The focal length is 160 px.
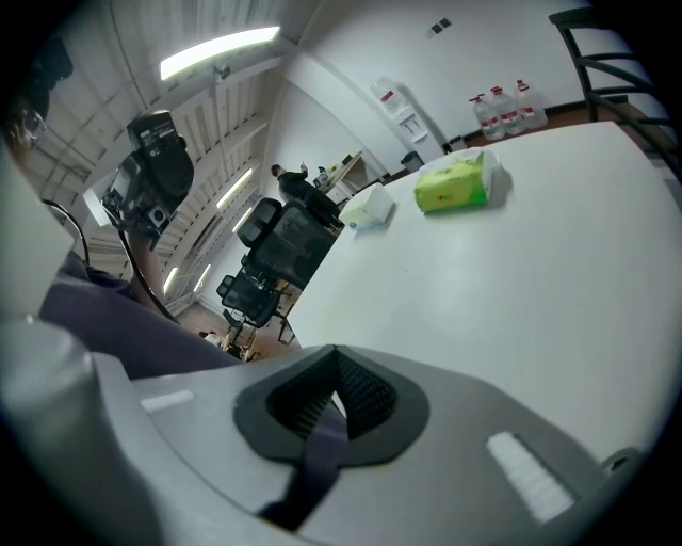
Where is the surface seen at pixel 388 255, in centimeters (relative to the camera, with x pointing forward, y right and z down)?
(32.7, 10.0, -2.9)

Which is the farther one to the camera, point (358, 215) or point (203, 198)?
point (203, 198)

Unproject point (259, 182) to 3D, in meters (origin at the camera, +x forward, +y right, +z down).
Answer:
(4.707, -2.702, -2.897)

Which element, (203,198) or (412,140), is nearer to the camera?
(412,140)

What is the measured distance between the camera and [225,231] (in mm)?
4355

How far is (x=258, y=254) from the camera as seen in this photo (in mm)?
888

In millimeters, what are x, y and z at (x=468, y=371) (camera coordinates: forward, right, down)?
(121, 130, 104)

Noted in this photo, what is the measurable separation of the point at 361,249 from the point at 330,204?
2532 millimetres

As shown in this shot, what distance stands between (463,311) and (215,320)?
5.818 m

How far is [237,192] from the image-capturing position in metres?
4.354

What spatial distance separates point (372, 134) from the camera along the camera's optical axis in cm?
209.1

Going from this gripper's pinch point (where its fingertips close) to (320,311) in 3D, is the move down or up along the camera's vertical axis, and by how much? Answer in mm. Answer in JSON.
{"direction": "down", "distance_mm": 56}

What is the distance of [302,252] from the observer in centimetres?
100.4

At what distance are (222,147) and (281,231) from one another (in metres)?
3.540

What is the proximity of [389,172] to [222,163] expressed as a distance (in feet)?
12.786

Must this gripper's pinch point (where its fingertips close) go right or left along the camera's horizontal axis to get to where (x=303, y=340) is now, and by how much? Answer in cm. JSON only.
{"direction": "left", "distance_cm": 8.6}

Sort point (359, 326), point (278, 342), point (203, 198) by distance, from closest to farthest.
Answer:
1. point (359, 326)
2. point (278, 342)
3. point (203, 198)

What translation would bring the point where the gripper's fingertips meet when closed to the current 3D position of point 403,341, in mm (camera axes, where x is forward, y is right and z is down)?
(93, 92, 45)

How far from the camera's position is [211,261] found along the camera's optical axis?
420.8cm

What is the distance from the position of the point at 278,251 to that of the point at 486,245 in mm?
970

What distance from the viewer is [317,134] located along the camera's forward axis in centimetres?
268.9

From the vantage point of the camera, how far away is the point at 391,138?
1.993 m

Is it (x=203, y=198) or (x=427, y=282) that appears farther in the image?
(x=203, y=198)

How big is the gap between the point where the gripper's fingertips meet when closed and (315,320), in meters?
0.303

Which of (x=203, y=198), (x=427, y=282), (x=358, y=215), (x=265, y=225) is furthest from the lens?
(x=203, y=198)

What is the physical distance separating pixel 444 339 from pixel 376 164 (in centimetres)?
335.5

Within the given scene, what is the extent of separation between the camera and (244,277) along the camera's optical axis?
2.724 meters
